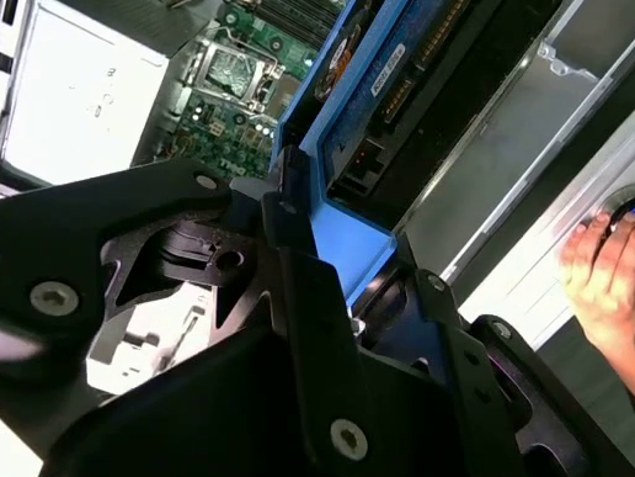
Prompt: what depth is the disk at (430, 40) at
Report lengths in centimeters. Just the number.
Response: 13

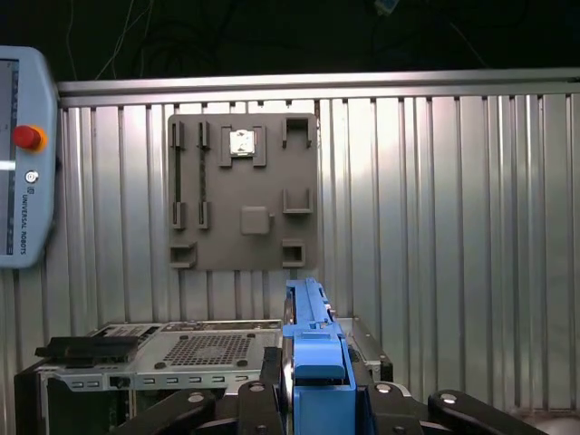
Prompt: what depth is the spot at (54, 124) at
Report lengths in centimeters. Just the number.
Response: 48

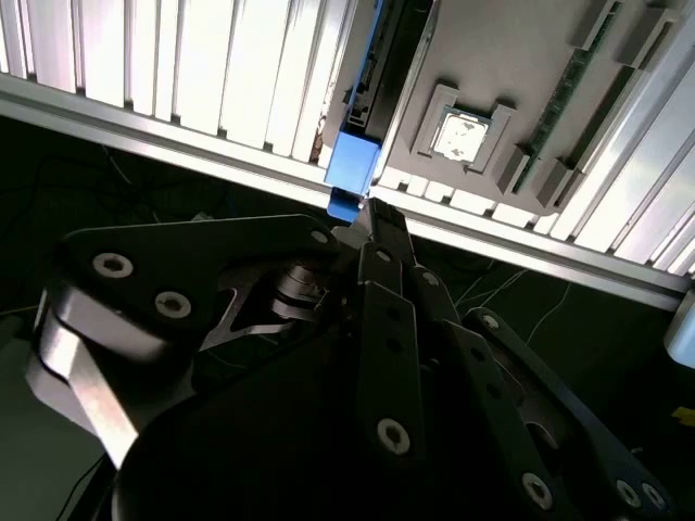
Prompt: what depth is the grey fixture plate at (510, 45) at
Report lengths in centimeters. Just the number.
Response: 30

